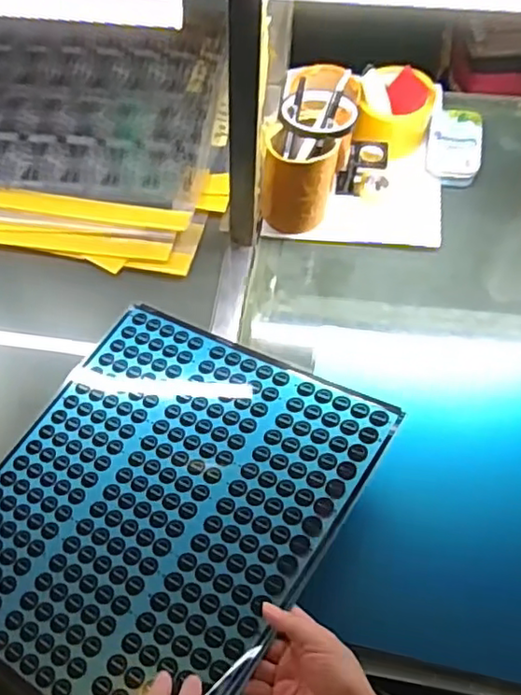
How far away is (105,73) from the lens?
979 mm

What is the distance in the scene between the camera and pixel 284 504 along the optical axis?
1.797ft

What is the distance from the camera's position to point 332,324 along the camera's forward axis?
74.1 centimetres

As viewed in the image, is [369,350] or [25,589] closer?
[25,589]

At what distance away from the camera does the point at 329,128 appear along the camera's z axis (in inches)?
29.98

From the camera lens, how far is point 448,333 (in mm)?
736

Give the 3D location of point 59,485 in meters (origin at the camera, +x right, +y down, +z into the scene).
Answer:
(-0.208, 0.144, 0.591)

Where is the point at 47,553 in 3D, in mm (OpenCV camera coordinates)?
(-209, 202, 543)

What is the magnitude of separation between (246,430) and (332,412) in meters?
0.088

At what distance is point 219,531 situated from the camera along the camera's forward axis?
53.6cm

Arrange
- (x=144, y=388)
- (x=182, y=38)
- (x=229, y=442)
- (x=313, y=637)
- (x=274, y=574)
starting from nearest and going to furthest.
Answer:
(x=313, y=637) → (x=274, y=574) → (x=229, y=442) → (x=144, y=388) → (x=182, y=38)

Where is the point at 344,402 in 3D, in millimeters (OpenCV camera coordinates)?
(83, 61, 620)

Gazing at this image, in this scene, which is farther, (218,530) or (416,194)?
(416,194)

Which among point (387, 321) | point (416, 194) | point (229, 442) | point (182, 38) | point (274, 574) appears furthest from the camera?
point (182, 38)

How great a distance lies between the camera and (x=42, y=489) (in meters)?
0.590

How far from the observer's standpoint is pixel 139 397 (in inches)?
25.69

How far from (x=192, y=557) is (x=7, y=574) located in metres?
0.188

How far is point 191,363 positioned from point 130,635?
0.998ft

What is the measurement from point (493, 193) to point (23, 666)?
2.576ft

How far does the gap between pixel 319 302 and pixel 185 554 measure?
1.187ft

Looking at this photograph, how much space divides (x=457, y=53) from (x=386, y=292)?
1190 mm

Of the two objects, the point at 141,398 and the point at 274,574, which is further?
the point at 141,398

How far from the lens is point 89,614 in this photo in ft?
1.630
